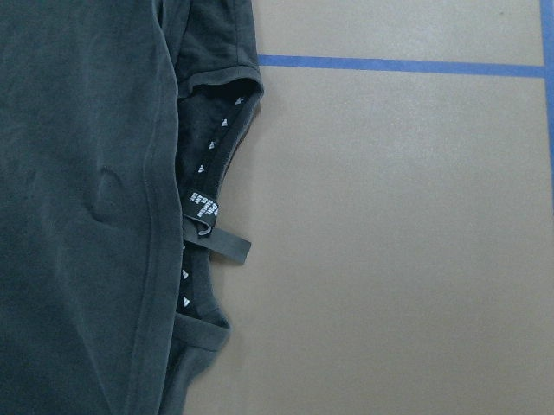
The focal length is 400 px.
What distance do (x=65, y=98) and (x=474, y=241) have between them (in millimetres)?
324

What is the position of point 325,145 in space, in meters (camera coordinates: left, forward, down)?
(-0.035, 0.296, -0.045)

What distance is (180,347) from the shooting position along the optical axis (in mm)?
254

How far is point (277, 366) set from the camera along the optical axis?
256mm

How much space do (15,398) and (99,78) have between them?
0.766ft

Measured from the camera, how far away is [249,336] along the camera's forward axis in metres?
0.263

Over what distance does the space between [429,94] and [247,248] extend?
0.583 feet

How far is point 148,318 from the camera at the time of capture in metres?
0.253

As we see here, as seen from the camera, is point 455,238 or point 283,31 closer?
point 455,238

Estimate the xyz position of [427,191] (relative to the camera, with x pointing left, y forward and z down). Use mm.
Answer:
(-104, 279, -10)

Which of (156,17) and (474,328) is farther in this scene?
(156,17)

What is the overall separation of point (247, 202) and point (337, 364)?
124 mm

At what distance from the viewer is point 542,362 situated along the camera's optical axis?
243mm

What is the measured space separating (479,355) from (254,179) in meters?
0.187

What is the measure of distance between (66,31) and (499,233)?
378mm

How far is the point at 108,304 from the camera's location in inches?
10.15

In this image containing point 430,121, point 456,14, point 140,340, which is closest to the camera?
point 140,340

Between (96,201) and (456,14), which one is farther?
(456,14)

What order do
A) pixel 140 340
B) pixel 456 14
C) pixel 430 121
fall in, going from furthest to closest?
pixel 456 14, pixel 430 121, pixel 140 340

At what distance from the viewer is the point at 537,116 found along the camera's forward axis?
287mm

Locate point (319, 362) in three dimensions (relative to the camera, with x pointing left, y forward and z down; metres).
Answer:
(-0.026, 0.254, 0.099)

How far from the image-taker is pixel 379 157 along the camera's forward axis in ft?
0.950

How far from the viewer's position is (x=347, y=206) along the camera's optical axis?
0.924 ft
